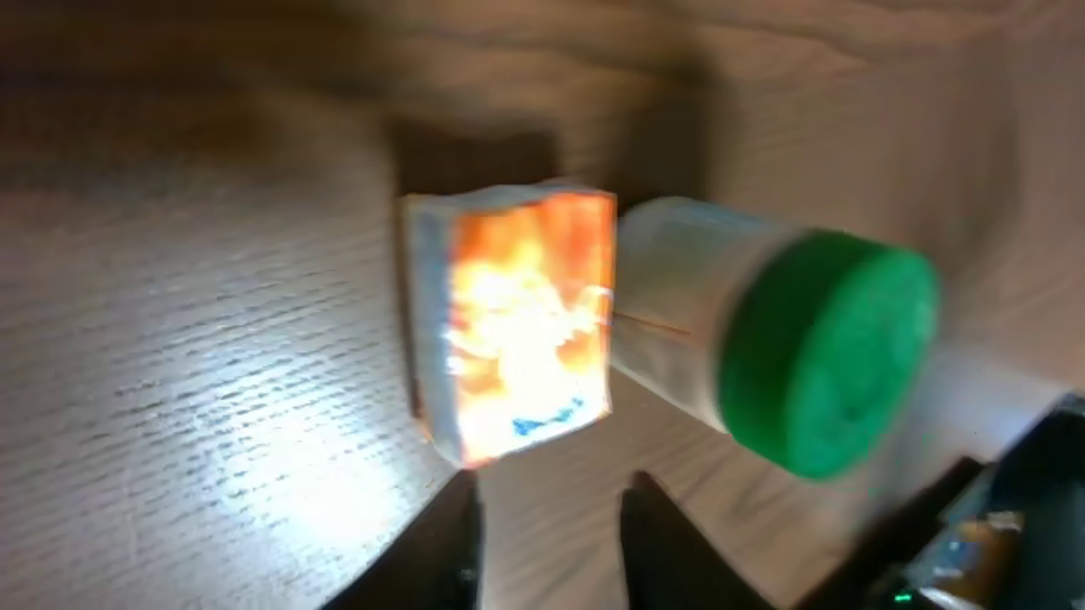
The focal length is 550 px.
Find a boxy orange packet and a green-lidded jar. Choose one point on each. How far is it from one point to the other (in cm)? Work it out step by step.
Boxy orange packet: at (511, 244), depth ≈ 13.5 cm
Green-lidded jar: at (777, 314), depth ≈ 13.6 cm
Difference across the image ≈ 6.8 cm
Depth difference = 13.6 - 13.5 = 0.1 cm
Distance = √(difference across the image² + depth difference²) = √(6.8² + 0.1²) = 6.8 cm
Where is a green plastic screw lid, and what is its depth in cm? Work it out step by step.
Location: (834, 321)
Edge pixels: (767, 457), (874, 245)
Size in pixels = √((874 - 767)² + (457 - 245)²) = 237 px
Physical size ≈ 6.0 cm
Depth = focal length × physical size / size in pixels = 550 × 6.0 / 237 = 13.9 cm
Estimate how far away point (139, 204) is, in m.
0.115
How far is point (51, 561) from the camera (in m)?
0.127
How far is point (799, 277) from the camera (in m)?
0.137
